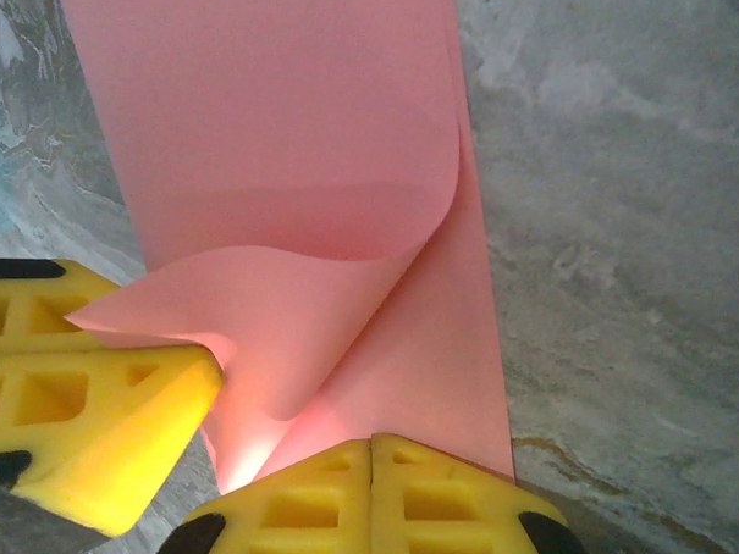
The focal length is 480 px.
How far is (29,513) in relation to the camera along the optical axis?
0.258ft

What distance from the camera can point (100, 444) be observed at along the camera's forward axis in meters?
0.082

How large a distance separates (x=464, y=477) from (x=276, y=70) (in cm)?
7.4

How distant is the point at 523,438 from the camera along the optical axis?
72 millimetres

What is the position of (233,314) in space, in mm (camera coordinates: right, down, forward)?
(-27, 8, 97)

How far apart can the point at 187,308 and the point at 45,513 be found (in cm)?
4.2

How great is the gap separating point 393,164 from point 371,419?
49 millimetres

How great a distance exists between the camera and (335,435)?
0.100 m

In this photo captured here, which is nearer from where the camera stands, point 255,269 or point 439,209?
point 439,209

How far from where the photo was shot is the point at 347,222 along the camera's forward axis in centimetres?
8.2

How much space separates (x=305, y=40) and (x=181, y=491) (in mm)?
163

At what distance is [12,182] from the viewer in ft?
0.639

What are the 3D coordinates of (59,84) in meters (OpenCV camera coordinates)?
(-0.092, -0.057, 0.140)

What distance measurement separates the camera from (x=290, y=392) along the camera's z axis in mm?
104

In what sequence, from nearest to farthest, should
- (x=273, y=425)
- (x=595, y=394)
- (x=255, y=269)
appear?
(x=595, y=394)
(x=255, y=269)
(x=273, y=425)

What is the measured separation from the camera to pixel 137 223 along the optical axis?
0.133 m

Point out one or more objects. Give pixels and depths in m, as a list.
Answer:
- bare marble table (610, 232): 0.056 m

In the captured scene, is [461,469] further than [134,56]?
No
